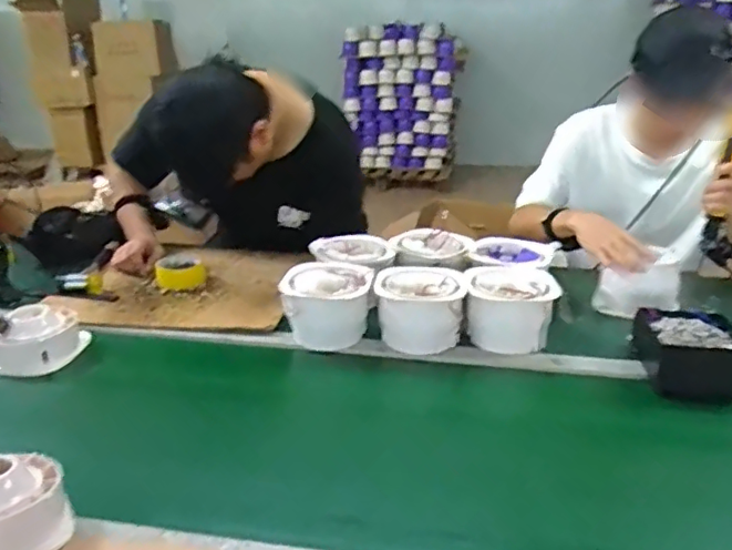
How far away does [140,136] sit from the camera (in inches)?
49.25

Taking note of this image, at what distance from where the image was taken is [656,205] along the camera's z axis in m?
1.303

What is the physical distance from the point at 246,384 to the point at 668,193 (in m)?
0.945

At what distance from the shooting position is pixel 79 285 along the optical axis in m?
1.135

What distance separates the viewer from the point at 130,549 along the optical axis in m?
0.585

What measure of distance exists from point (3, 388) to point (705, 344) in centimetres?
97.2

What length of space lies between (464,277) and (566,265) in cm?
51.3

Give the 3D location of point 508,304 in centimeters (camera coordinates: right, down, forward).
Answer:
(21.7, 4.5, 94.7)

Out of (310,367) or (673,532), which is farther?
(310,367)

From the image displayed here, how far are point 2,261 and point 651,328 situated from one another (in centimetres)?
119.3

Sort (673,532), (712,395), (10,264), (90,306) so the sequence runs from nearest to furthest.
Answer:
(673,532) < (712,395) < (90,306) < (10,264)

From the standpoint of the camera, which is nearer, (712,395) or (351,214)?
(712,395)

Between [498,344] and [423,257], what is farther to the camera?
[423,257]

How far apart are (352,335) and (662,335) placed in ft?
1.492

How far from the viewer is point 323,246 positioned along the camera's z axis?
116.4 centimetres

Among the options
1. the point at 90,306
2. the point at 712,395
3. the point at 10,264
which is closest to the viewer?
the point at 712,395

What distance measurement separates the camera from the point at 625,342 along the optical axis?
39.57 inches

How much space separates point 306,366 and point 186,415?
187 mm

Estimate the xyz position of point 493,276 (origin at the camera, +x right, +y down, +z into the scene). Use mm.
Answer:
(208, 3, 1019)

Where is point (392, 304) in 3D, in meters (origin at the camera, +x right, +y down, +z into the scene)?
(0.040, 0.045, 0.952)

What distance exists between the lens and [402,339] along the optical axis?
97.4 centimetres

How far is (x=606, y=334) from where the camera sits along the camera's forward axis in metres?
1.057

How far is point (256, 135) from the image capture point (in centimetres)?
112.5
